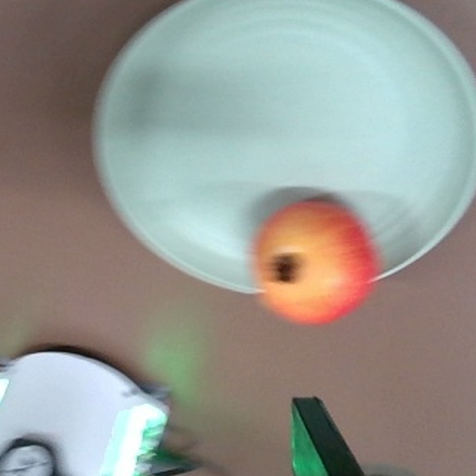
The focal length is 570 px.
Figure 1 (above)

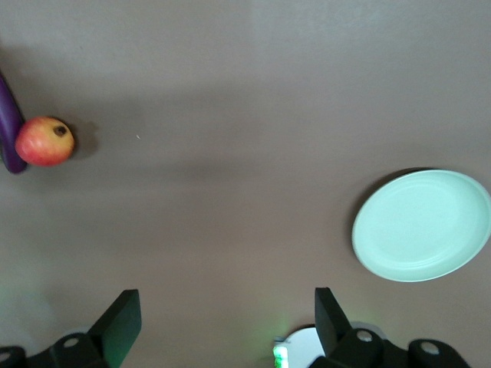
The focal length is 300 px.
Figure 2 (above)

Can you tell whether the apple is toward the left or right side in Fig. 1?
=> right
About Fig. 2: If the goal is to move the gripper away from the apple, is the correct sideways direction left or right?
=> right
